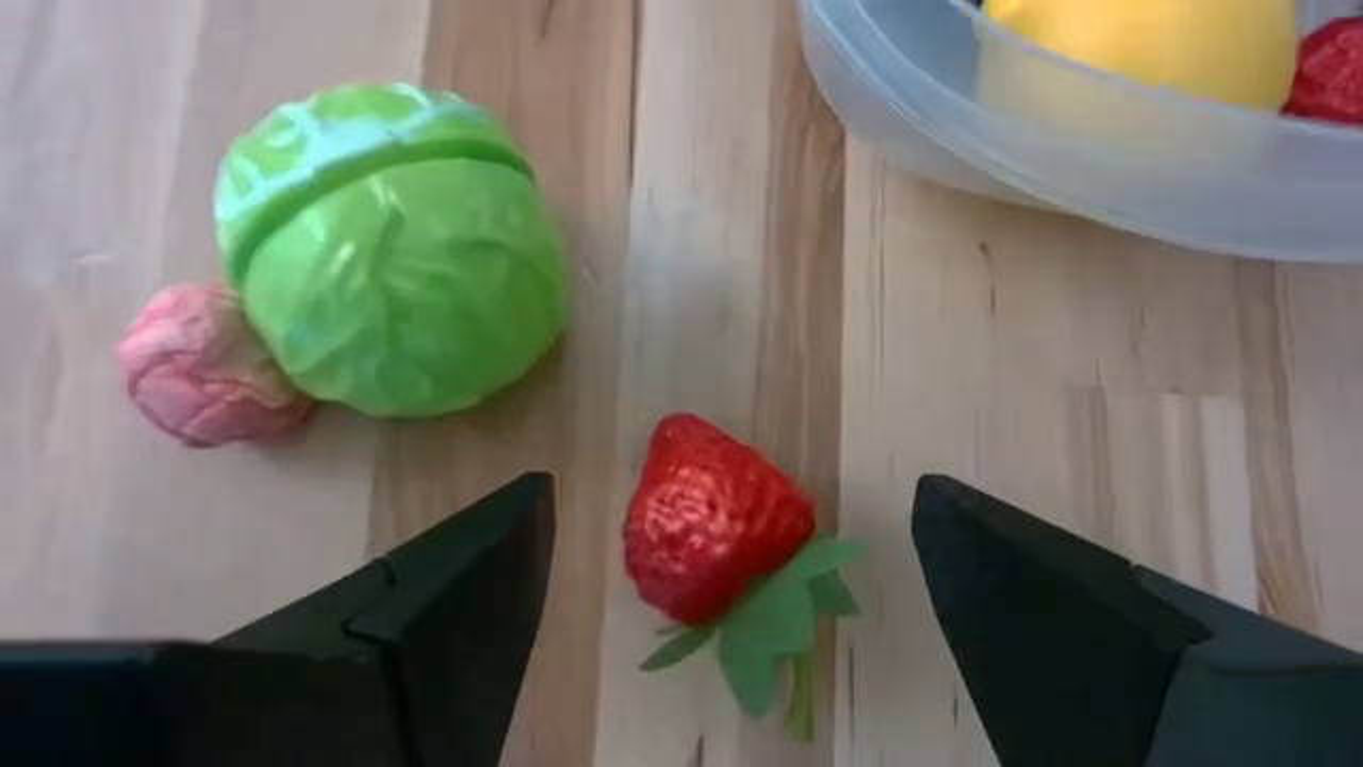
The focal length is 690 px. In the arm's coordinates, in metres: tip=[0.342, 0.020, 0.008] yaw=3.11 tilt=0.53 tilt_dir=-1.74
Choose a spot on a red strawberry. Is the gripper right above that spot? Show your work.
Red strawberry: pixel (714, 523)
Going straight down, the gripper lands at: (750, 510)
Error right in the image ≈ -0.007 m
Error up in the image ≈ -0.002 m
Image right, in the arm's axes = (cos(yaw), sin(yaw)) = (cos(3.11), sin(3.11)) = (-1.000, 0.032)
Image up, in the arm's axes = (-sin(yaw), cos(yaw)) = (-0.032, -1.000)
Move = error right × image right + error up × image up = -0.007 × (-1.000, 0.032) + (-0.002) × (-0.032, -1.000) = (0.007, 0.002) m
Goal = tip + move = (0.342, 0.020) + (0.007, 0.002) = (0.349, 0.022) m
Length of the move = √(0.007² + 0.002²) = 0.007 m
Lined up (within 0.02 m)? 0.007 < 0.02, so yes
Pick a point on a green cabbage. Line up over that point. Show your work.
Green cabbage: pixel (395, 278)
Going straight down, the gripper lands at: (750, 510)
Error right in the image ≈ -0.050 m
Error up in the image ≈ 0.029 m
Image right, in the arm's axes = (cos(yaw), sin(yaw)) = (cos(3.11), sin(3.11)) = (-1.000, 0.032)
Image up, in the arm's axes = (-sin(yaw), cos(yaw)) = (-0.032, -1.000)
Move = error right × image right + error up × image up = -0.050 × (-1.000, 0.032) + 0.029 × (-0.032, -1.000) = (0.049, -0.031) m
Goal = tip + move = (0.342, 0.020) + (0.049, -0.031) = (0.391, -0.011) m
Length of the move = √(0.049² + (-0.031)²) = 0.058 m
Lined up already (within 0.02 m)? 0.058 ≥ 0.02, so no
